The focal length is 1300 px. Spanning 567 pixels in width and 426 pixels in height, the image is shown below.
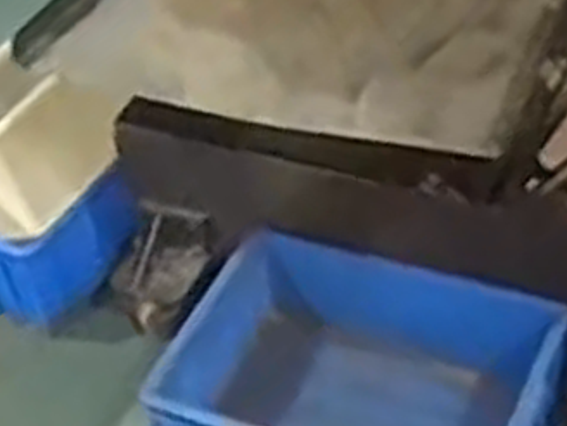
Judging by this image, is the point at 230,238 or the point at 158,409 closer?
the point at 158,409

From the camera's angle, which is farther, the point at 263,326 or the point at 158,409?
the point at 263,326

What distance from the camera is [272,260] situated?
1.839m

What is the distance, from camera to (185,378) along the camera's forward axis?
5.571ft

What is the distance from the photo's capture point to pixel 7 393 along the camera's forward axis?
1.920 metres

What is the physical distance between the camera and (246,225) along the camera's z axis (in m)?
1.852

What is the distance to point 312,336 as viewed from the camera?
1.854m

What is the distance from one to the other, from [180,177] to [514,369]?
0.541m

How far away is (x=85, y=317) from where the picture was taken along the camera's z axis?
1.948 m

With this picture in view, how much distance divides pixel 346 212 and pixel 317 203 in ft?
0.141

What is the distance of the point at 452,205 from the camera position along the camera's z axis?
1.738 m

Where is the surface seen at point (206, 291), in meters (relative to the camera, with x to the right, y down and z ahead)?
(-0.105, 0.107, 1.780)

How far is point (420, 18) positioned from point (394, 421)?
22.18 inches

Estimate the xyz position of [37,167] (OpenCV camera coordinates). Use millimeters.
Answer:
(-345, -64, 1851)

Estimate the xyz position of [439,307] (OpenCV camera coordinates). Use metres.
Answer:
(0.217, 0.131, 1.794)

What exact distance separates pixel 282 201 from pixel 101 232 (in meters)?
0.362

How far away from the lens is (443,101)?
5.060 feet

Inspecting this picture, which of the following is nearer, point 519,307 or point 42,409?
point 519,307

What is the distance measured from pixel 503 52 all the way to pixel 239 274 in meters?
0.486

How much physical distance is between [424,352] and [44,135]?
611 mm

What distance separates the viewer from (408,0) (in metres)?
1.802
